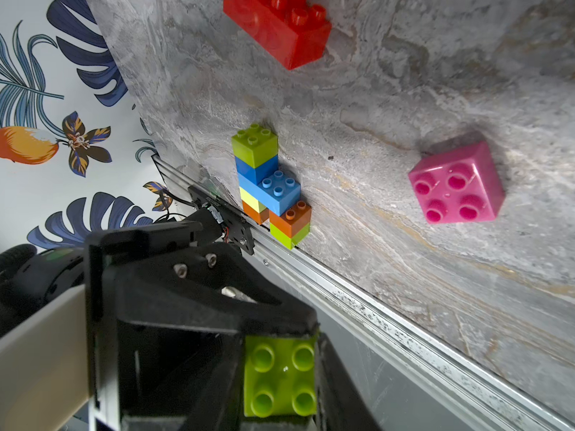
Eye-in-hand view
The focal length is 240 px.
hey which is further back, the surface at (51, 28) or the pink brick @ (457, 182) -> The surface at (51, 28).
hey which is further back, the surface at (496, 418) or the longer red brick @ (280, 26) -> The surface at (496, 418).
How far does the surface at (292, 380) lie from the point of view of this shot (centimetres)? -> 8.4 centimetres or so.
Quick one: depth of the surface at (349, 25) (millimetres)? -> It's 134 millimetres away.
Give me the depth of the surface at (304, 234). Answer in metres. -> Roughly 0.265 metres.
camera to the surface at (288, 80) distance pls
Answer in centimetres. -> Depth: 18.4 centimetres.
